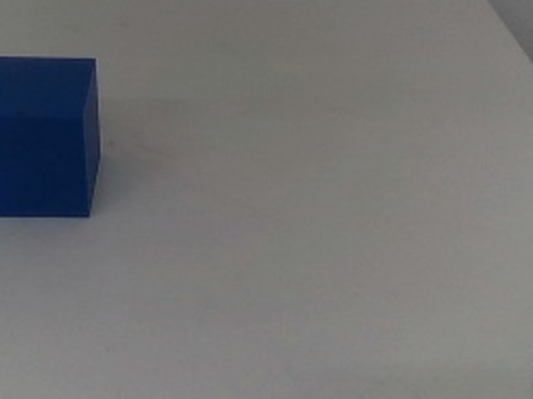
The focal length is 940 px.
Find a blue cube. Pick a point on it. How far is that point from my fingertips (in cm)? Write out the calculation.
Where the fingertips would meet: at (262, 343), depth ≈ 11.9 cm
Blue cube: at (26, 115), depth ≈ 38.1 cm
Ahead = object depth - fingertip depth = 38.1 - 11.9 = 26.2 cm
Right of the fingertips ≈ -8.1 cm
Down from the fingertips ≈ -2.2 cm
Total distance = sqrt(ahead^2 + right^2 + down^2) = sqrt(26.2^2 + (-8.1)^2 + (-2.2)^2) = 27.5 cm
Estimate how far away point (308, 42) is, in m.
0.566
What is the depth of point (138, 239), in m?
0.398
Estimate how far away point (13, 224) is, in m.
0.405
